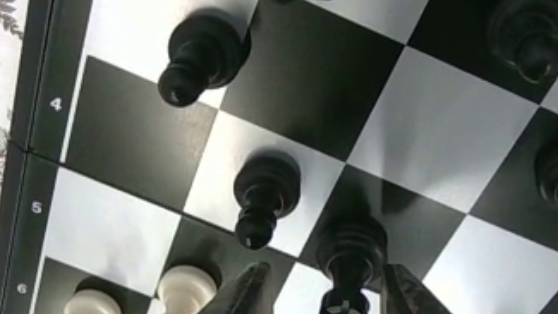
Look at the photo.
**If the board near [45, 174] were dragged vertically to the bottom of the photo, would the bottom-left quarter contain it?
A) no
B) yes**
B

**Suppose someone pokes the board near [45, 174] so it slides left in the picture; does it go away from the centre or toward the centre of the frame?
A) toward the centre
B) away from the centre**
B

